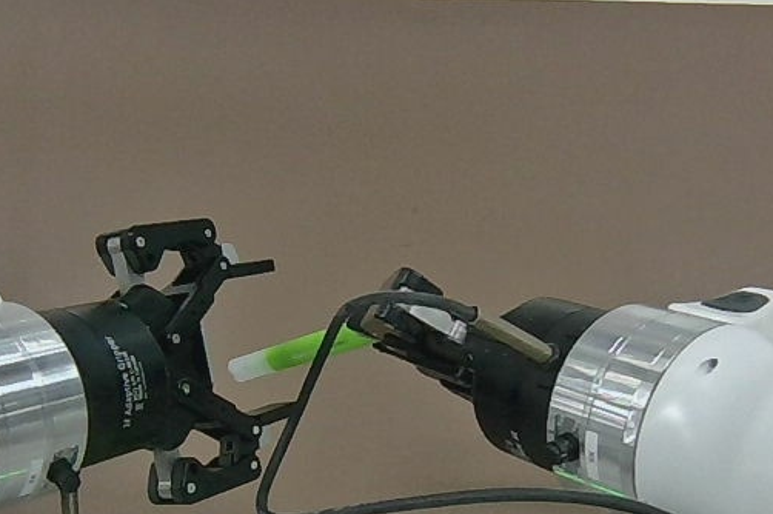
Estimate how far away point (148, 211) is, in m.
0.902
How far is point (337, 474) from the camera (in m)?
0.879
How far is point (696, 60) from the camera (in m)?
0.930
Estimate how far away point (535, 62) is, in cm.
93.2
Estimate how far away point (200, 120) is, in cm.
92.1
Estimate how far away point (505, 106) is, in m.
0.926
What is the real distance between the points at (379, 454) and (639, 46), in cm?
42.8
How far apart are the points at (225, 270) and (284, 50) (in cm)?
43.2
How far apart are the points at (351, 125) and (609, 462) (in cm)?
59.4
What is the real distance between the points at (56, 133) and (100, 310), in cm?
49.4
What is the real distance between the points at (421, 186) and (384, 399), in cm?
18.8
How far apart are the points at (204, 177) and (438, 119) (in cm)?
21.0
